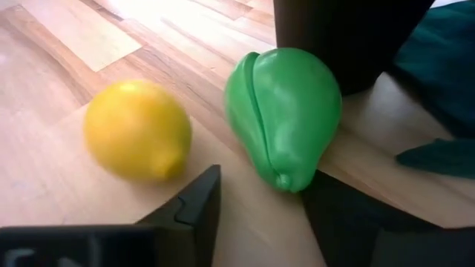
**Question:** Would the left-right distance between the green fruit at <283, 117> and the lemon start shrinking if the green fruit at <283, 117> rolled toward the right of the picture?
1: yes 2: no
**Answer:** 2: no

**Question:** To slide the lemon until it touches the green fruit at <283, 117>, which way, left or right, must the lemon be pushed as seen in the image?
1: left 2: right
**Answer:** 2: right

